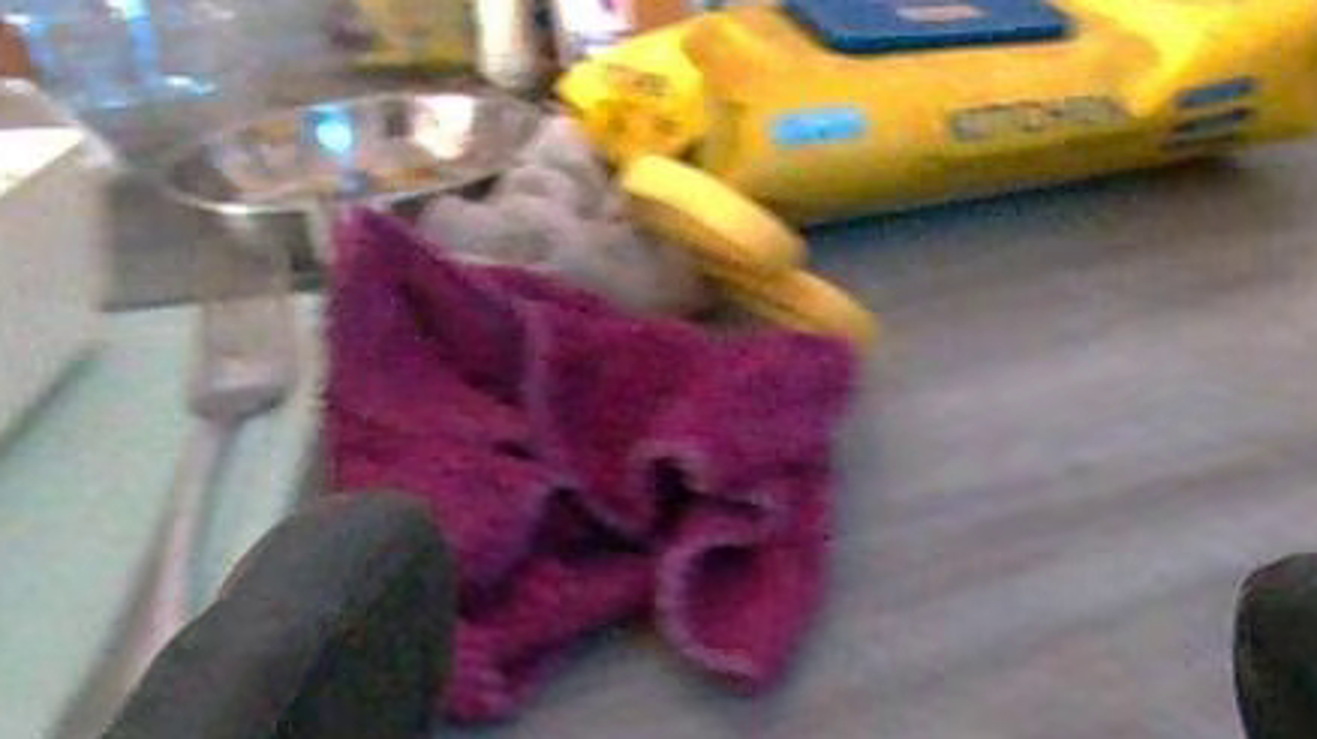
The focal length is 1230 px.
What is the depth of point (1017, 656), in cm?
22.8
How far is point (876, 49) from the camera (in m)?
0.378
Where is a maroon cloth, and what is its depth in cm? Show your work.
Location: (614, 467)
Endpoints: (329, 452), (829, 528)
Size in the image = √((829 − 329)² + (528 − 452)²) = 506 px
True size ≈ 9.8 cm
Distance = focal length × true size / size in the image = 1230 × 9.8 / 506 = 23.8 cm
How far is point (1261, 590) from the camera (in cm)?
9.9
